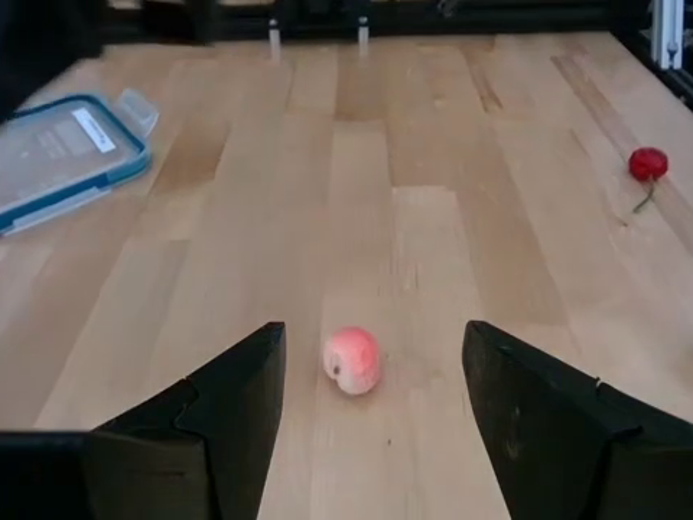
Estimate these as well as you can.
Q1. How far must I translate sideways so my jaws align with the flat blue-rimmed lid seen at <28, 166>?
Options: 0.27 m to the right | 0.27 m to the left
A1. 0.27 m to the left

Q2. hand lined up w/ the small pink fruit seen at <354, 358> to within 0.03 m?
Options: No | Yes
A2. No

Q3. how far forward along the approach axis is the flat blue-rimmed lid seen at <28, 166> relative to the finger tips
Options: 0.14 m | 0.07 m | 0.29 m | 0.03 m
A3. 0.29 m

